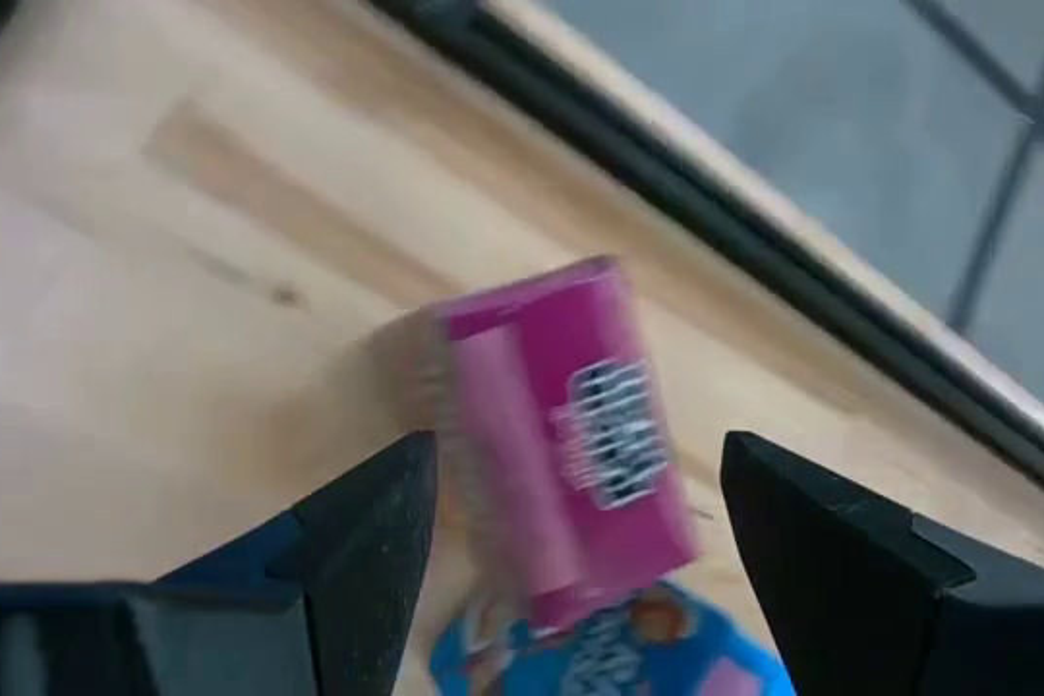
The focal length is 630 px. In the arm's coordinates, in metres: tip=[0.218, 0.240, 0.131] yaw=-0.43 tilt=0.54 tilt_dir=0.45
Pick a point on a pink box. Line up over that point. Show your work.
Pink box: at (551, 412)
Spot straight below the gripper: (541, 451)
Offset right in the picture ≈ 0.003 m
Offset up in the picture ≈ 0.008 m
Picture right, in the arm's axes = (cos(yaw), sin(yaw)) = (cos(-0.43), sin(-0.43)) = (0.909, -0.417)
Picture up, in the arm's axes = (-sin(yaw), cos(yaw)) = (0.417, 0.909)
Move = offset right × picture right + offset up × picture up = 0.003 × (0.909, -0.417) + 0.008 × (0.417, 0.909) = (0.006, 0.006) m
Goal = tip + move = (0.218, 0.240) + (0.006, 0.006) = (0.224, 0.246) m
Distance to move = √(0.006² + 0.006²) = 0.008 m
Lined up before the move (within 0.02 m)? 0.008 < 0.02, so yes
